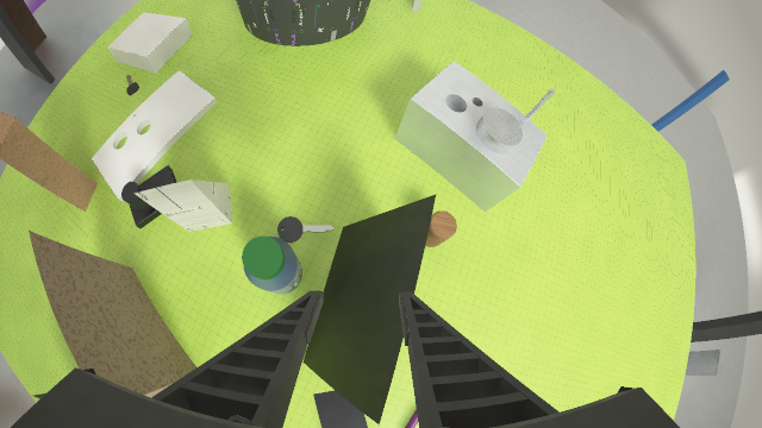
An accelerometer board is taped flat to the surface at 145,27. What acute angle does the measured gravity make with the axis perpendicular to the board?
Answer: 0 degrees
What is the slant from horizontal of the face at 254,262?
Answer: 0 degrees
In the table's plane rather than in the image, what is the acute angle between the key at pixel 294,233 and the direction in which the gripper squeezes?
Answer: 20 degrees
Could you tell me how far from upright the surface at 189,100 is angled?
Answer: 90 degrees
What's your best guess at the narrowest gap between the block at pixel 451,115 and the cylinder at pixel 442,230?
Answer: 53 millimetres
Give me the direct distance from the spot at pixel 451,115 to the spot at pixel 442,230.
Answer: 112 millimetres
